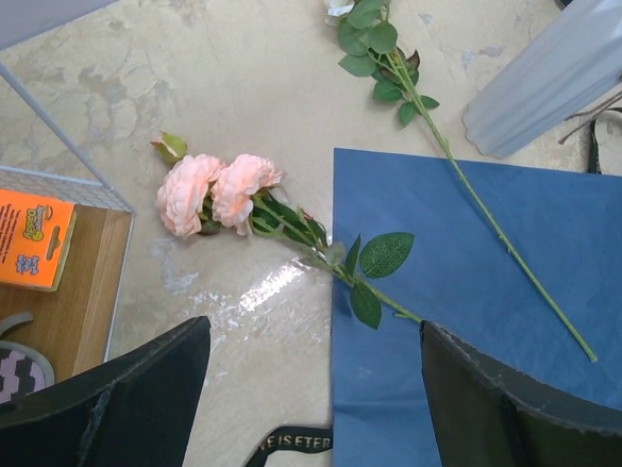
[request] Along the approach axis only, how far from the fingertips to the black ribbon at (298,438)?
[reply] Estimated 5.2 centimeters.
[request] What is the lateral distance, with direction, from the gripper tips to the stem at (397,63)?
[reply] Probably 8.0 centimeters to the right.
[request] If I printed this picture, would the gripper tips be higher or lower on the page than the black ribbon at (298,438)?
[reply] The gripper tips are higher in the picture.
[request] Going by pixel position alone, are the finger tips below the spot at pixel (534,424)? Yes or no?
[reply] No.
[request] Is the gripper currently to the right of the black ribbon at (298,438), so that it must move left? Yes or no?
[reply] yes
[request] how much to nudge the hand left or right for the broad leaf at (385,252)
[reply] Around 5.1 centimeters to the right.
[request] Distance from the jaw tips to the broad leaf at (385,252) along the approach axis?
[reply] 15.8 centimeters forward.
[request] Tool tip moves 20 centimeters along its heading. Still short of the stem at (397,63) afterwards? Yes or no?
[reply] yes
